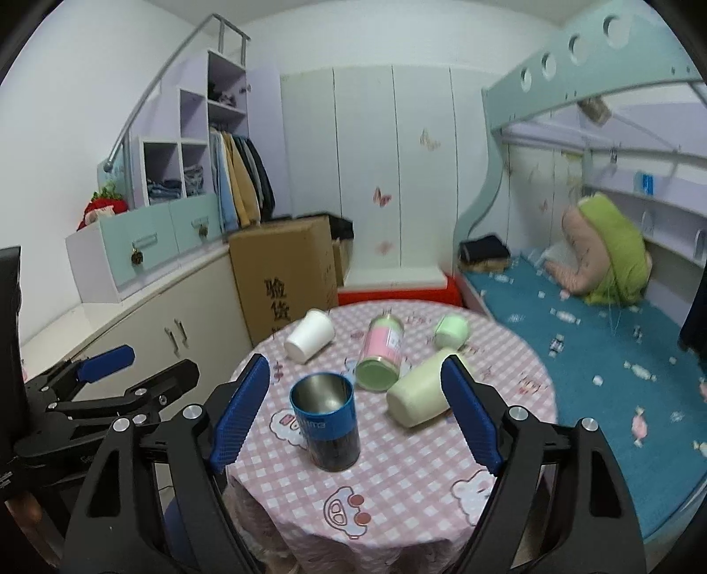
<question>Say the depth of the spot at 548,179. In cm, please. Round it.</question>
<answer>150</answer>
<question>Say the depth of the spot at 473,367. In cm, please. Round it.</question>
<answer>42</answer>
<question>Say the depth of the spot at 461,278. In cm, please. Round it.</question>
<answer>160</answer>
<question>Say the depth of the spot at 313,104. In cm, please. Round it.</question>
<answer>152</answer>
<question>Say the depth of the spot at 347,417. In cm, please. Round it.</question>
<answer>25</answer>
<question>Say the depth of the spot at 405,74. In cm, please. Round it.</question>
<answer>138</answer>
